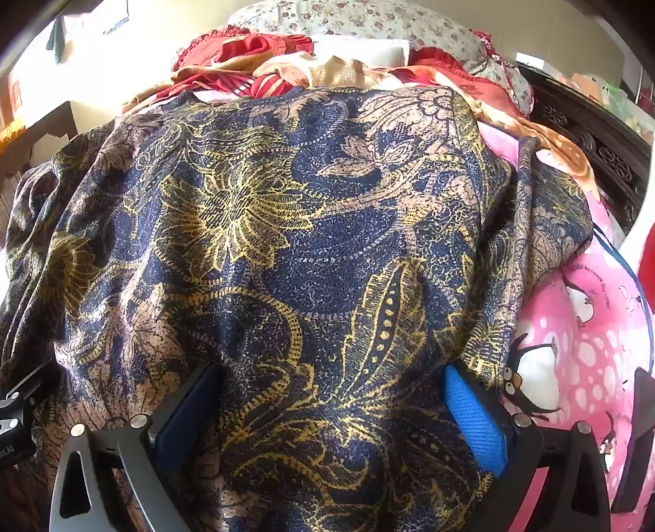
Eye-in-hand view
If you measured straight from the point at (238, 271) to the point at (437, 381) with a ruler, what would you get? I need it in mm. 101 millimetres.
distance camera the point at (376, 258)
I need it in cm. 11.1 centimetres.
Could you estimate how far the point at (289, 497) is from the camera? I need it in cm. 6.0 centimetres.
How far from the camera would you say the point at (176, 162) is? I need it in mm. 151 millimetres.
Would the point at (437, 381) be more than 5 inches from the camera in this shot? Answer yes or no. No.
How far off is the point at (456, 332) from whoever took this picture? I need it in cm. 9.2 centimetres.
